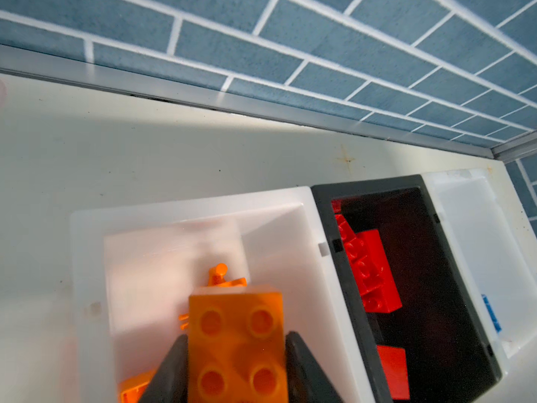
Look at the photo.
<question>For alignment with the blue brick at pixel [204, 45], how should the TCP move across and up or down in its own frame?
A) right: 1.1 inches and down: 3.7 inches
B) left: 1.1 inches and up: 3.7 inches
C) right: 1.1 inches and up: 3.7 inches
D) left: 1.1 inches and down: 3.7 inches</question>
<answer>B</answer>
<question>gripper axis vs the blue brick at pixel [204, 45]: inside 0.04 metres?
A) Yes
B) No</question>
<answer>B</answer>
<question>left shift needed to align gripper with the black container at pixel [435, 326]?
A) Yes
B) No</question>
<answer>B</answer>
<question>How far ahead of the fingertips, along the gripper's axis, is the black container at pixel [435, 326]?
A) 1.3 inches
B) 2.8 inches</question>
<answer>B</answer>
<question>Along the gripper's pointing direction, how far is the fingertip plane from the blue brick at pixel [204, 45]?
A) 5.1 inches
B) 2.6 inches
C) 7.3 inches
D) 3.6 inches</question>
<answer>C</answer>
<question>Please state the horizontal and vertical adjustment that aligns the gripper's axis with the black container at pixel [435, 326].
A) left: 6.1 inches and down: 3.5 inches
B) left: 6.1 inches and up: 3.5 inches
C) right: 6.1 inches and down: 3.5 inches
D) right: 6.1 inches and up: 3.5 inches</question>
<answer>C</answer>
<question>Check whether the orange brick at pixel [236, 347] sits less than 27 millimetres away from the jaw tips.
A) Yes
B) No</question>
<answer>A</answer>
